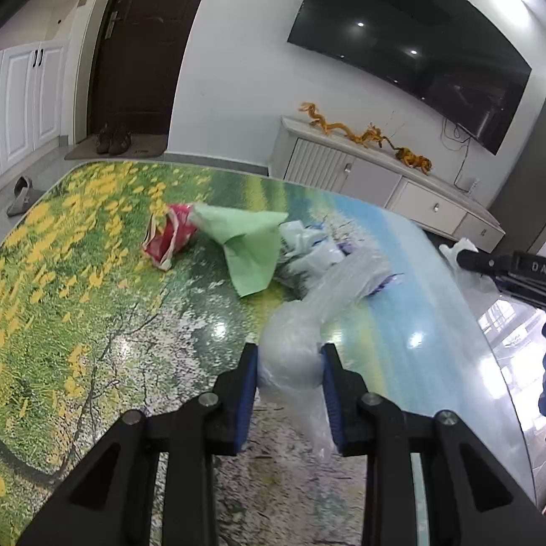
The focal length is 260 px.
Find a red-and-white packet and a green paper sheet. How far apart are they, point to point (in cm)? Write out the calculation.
Red-and-white packet: at (168, 237), depth ≈ 18.5 cm
Green paper sheet: at (248, 244), depth ≈ 19.6 cm
Difference across the image ≈ 6.4 cm
Depth difference = 19.6 - 18.5 = 1.1 cm
Straight-line distance = sqrt(difference across the image^2 + depth difference^2) = sqrt(6.4^2 + 1.1^2) = 6.5 cm
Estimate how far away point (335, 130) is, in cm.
114.9
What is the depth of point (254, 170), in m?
1.371
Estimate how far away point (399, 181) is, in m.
1.186
